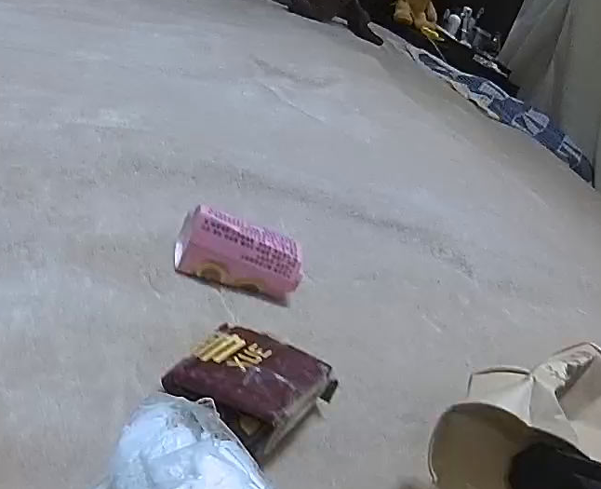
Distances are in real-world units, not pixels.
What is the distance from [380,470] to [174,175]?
0.216 m

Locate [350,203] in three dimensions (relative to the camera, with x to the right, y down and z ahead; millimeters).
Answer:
(37, -31, 428)

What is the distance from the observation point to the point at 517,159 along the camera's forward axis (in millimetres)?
925

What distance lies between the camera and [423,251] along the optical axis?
0.425 metres

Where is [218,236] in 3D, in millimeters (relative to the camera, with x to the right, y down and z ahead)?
(-41, -4, 288)

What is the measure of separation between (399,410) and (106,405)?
0.484 feet

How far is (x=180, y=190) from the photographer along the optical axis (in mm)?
348

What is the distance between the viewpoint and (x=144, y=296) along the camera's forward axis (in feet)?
0.870

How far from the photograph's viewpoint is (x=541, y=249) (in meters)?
0.557

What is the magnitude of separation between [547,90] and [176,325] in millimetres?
2071

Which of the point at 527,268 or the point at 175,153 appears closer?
the point at 175,153

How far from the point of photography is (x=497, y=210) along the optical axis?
57.6 cm

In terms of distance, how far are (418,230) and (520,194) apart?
29.9 cm

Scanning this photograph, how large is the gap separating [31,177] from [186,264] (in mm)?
104

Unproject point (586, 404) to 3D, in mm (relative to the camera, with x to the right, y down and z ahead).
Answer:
(110, 52, 193)

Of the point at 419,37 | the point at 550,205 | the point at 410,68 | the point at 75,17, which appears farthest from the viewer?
the point at 419,37

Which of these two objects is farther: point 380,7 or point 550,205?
point 380,7

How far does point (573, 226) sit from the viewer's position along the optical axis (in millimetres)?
739

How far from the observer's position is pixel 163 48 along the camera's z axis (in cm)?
62.3

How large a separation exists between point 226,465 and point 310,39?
3.172 ft

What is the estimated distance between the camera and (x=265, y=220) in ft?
1.193

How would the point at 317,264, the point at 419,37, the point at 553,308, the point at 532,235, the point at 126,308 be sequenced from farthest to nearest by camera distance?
the point at 419,37
the point at 532,235
the point at 553,308
the point at 317,264
the point at 126,308
